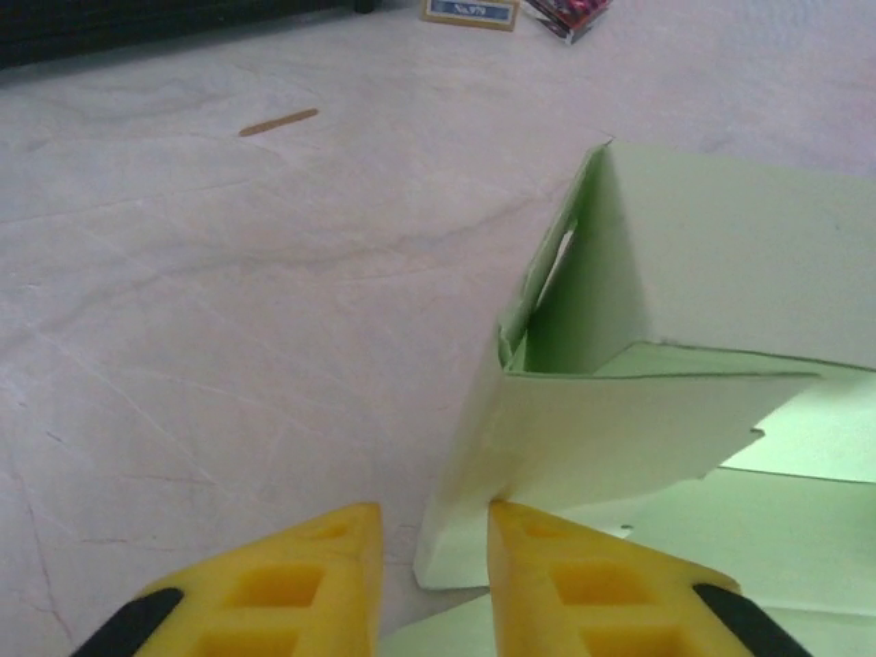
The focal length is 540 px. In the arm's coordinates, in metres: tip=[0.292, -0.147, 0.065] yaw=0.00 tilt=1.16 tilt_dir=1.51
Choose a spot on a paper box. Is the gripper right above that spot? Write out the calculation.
Paper box: at (698, 290)
Spot straight below the gripper: (407, 605)
Offset right in the image ~ 0.027 m
Offset up in the image ~ 0.014 m
Image right, in the arm's axes = (cos(yaw), sin(yaw)) = (cos(0.00), sin(0.00)) = (1.000, 0.000)
Image up, in the arm's axes = (-sin(yaw), cos(yaw)) = (0.000, 1.000)
Move = offset right * image right + offset up * image up = 0.027 * (1.000, 0.000) + 0.014 * (0.000, 1.000) = (0.027, 0.014) m
Target = tip + move = (0.292, -0.147) + (0.027, 0.014) = (0.319, -0.133) m
Distance to move = sqrt(0.027**2 + 0.014**2) = 0.030 m
Lined up (within 0.02 m)? 0.030 >= 0.02, so no
